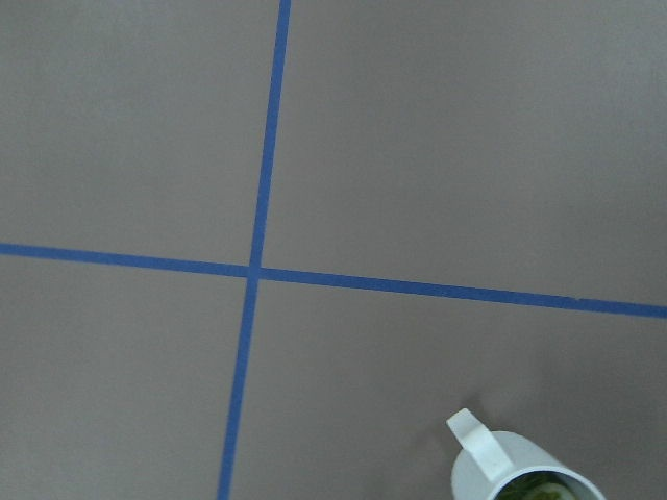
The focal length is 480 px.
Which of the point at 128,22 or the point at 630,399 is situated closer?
the point at 630,399

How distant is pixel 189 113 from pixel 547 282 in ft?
1.08

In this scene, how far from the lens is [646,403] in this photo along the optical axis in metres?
0.39

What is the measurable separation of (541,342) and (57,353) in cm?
39.1

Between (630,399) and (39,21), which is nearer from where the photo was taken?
(630,399)

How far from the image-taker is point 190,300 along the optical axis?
394 mm

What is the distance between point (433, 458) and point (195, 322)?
0.718 feet

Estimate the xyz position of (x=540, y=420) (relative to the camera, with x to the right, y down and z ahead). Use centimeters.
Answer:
(16.5, 13.4, 38.4)

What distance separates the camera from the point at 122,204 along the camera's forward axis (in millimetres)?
402

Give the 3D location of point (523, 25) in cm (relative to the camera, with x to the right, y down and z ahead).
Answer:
(16.3, -19.5, 41.4)

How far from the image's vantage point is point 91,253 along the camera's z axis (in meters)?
0.40

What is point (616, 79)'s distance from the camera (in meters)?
0.41

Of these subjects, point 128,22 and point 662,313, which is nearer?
point 662,313

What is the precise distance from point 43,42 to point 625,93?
500mm

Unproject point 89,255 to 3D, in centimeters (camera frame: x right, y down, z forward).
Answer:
(-20.1, 0.3, 39.7)

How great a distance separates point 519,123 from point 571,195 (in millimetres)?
74

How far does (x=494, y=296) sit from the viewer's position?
15.49 inches

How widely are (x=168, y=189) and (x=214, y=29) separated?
0.14 metres

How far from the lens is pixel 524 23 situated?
1.359 ft

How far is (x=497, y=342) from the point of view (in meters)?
0.39

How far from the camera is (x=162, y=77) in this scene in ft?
1.35
